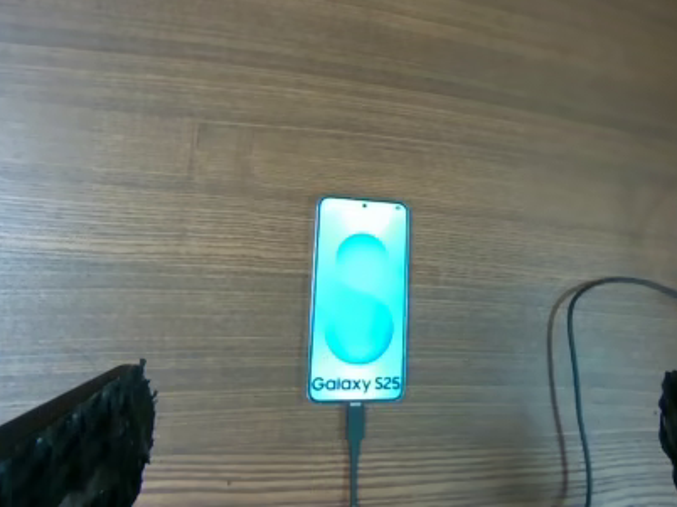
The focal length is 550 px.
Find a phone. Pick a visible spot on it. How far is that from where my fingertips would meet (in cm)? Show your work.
Where the fingertips would meet: pixel (411, 398), depth ≈ 9.5 cm
Phone: pixel (357, 346), depth ≈ 39.2 cm
Ahead = object depth − fingertip depth = 39.2 − 9.5 = 29.7 cm
Right of the fingertips ≈ -4.1 cm
Down from the fingertips ≈ 6.7 cm
Straight-line distance = √(ahead² + right² + down²) = √(29.7² + (-4.1)² + 6.7²) = 30.7 cm
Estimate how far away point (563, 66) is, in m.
0.51
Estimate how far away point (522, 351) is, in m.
0.44
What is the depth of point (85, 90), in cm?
36.8
